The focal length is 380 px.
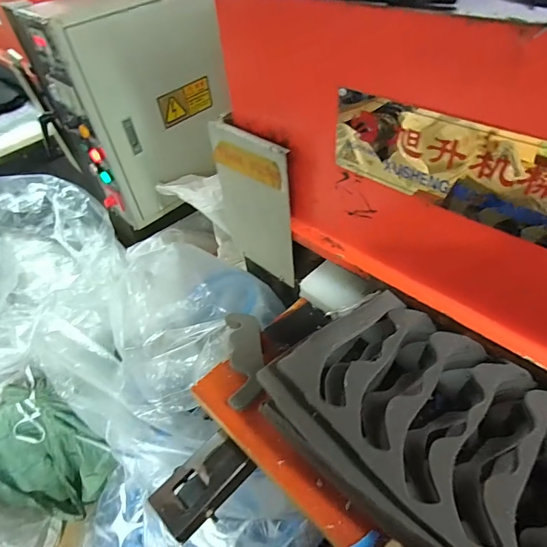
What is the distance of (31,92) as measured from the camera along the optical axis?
98.3 cm

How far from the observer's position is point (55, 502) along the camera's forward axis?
4.103ft

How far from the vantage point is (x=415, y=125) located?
16.16 inches

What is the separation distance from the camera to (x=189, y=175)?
1041mm

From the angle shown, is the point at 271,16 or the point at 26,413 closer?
the point at 271,16

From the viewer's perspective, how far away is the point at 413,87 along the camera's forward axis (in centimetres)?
38.8

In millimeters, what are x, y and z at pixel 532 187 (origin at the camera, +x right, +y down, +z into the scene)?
(244, -81, 361)

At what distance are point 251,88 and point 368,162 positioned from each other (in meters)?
0.212

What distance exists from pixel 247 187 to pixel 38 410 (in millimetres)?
876

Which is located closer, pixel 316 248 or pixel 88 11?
pixel 316 248

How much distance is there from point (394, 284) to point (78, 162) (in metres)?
0.991

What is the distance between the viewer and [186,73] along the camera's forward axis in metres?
0.936

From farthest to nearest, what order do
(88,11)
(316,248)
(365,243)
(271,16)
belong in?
(88,11), (316,248), (365,243), (271,16)

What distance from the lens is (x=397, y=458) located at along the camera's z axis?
0.388 meters

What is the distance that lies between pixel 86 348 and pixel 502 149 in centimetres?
66.6

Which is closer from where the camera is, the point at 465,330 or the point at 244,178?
the point at 465,330

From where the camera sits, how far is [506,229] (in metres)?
0.405

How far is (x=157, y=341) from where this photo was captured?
0.687 m

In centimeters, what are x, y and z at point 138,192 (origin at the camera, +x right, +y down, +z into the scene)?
(-34.9, -20.9, 99.5)

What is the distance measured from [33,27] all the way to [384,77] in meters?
0.698

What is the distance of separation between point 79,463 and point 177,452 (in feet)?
2.286

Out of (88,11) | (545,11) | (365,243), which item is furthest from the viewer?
(88,11)

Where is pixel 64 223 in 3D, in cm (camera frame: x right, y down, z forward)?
(-60.8, -14.5, 111.8)
